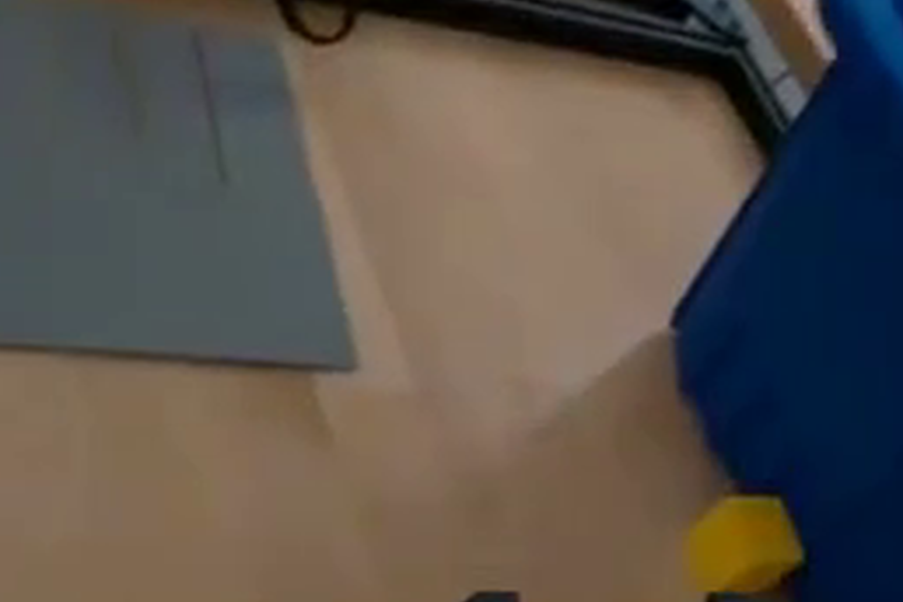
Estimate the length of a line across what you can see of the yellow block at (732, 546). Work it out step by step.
Real size ≈ 4.5 cm
Endpoints: (687, 546), (799, 546)
Size in the image = 799 - 687 = 112 px
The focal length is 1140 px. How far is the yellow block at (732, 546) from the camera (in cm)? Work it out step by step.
Depth = focal length · real size / size in the image = 1140 · 4.5 / 112 = 45.8 cm
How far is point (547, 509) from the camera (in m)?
0.454
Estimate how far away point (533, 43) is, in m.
0.637
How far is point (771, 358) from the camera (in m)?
0.468
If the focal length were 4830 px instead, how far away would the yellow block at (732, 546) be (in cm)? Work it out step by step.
Depth = focal length · real size / size in the image = 4830 · 4.5 / 112 = 194.1 cm
